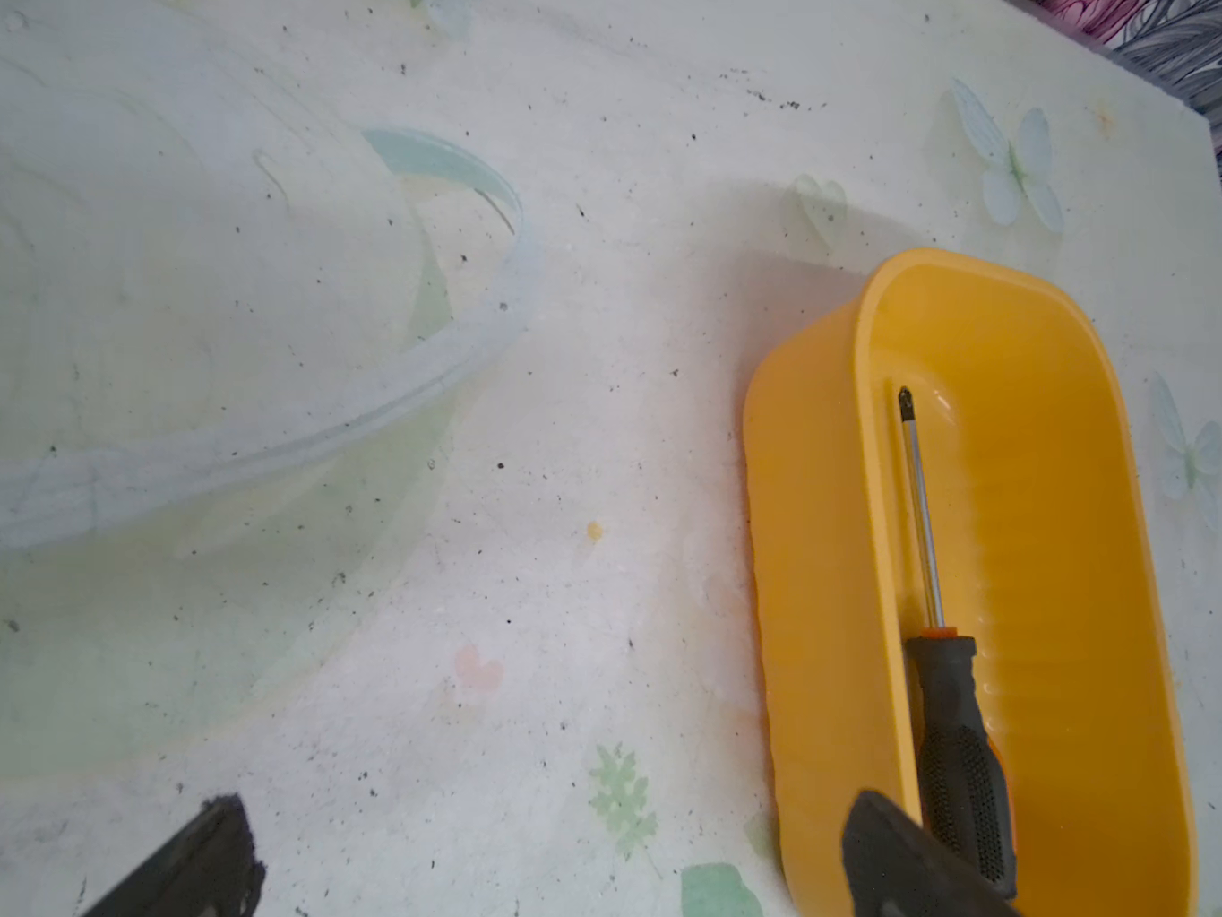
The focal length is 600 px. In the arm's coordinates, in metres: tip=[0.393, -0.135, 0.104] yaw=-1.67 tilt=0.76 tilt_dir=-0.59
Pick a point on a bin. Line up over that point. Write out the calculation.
Bin: pixel (812, 530)
Spot straight below the gripper: (417, 735)
Offset right in the image ≈ 0.120 m
Offset up in the image ≈ 0.058 m
Image right, in the arm's axes = (cos(yaw), sin(yaw)) = (cos(-1.67), sin(-1.67)) = (-0.099, -0.995)
Image up, in the arm's axes = (-sin(yaw), cos(yaw)) = (0.995, -0.099)
Move = offset right * image right + offset up * image up = 0.120 * (-0.099, -0.995) + 0.058 * (0.995, -0.099) = (0.046, -0.125) m
Goal = tip + move = (0.393, -0.135) + (0.046, -0.125) = (0.439, -0.260) m
Length of the move = sqrt(0.046^2 + (-0.125)^2) = 0.133 m
Lined up to begin with (within 0.02 m)? 0.133 >= 0.02, so no
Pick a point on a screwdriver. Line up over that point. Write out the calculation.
Screwdriver: pixel (956, 742)
Spot straight below the gripper: (417, 735)
Offset right in the image ≈ 0.213 m
Offset up in the image ≈ -0.016 m
Image right, in the arm's axes = (cos(yaw), sin(yaw)) = (cos(-1.67), sin(-1.67)) = (-0.099, -0.995)
Image up, in the arm's axes = (-sin(yaw), cos(yaw)) = (0.995, -0.099)
Move = offset right * image right + offset up * image up = 0.213 * (-0.099, -0.995) + (-0.016) * (0.995, -0.099) = (-0.037, -0.210) m
Goal = tip + move = (0.393, -0.135) + (-0.037, -0.210) = (0.356, -0.345) m
Length of the move = sqrt((-0.037)^2 + (-0.210)^2) = 0.213 m
Lined up to begin with (within 0.02 m)? 0.213 >= 0.02, so no
